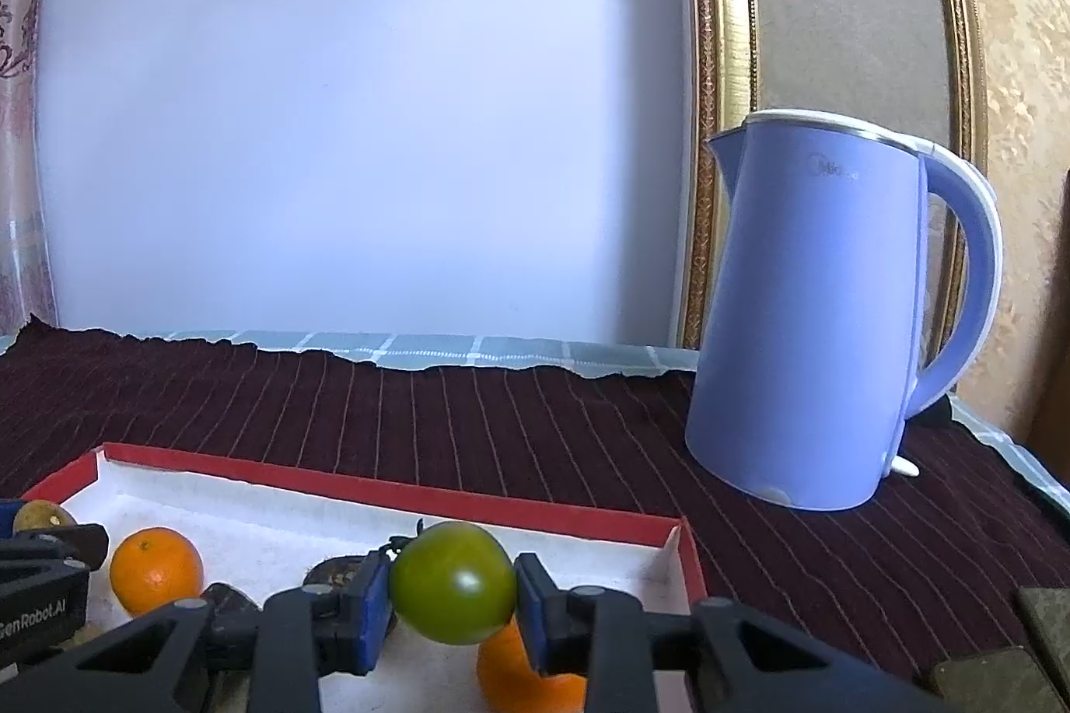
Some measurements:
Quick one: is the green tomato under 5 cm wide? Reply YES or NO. YES
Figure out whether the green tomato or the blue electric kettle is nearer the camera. the green tomato
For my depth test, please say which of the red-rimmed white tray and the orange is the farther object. the red-rimmed white tray
